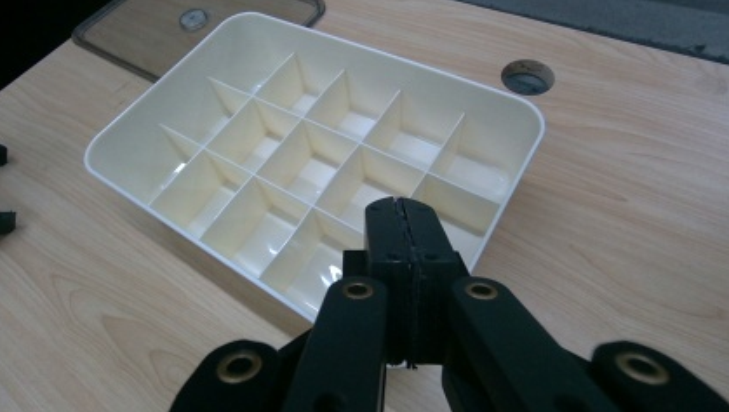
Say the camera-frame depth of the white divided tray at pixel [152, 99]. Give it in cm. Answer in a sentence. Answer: The camera is separated from the white divided tray at pixel [152, 99] by 31.3 cm.
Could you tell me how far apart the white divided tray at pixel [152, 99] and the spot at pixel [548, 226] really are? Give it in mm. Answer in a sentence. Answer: The spot at pixel [548, 226] lies at a distance from the white divided tray at pixel [152, 99] of about 338 mm.
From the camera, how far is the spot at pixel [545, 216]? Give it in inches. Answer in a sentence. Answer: Looking through the camera, the spot at pixel [545, 216] is about 11.7 in away.
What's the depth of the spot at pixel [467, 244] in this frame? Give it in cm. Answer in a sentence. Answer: Measured from the camera, the spot at pixel [467, 244] is 29.2 cm away.
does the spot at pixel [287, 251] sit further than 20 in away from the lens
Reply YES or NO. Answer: NO
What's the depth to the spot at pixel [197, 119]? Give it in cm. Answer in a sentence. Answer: Measured from the camera, the spot at pixel [197, 119] is 35.5 cm away.
